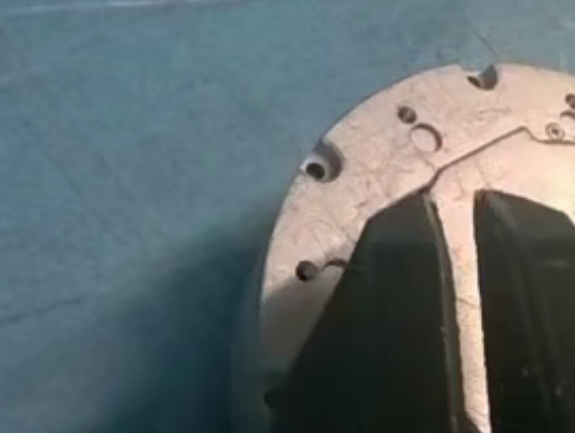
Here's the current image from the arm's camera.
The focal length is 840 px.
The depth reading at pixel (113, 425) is 12.8cm.
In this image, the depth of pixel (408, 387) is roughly 6.7cm.
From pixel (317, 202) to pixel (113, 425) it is 4.5cm.
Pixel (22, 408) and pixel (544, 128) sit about 9.2cm from each other.
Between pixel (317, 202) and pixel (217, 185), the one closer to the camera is pixel (317, 202).
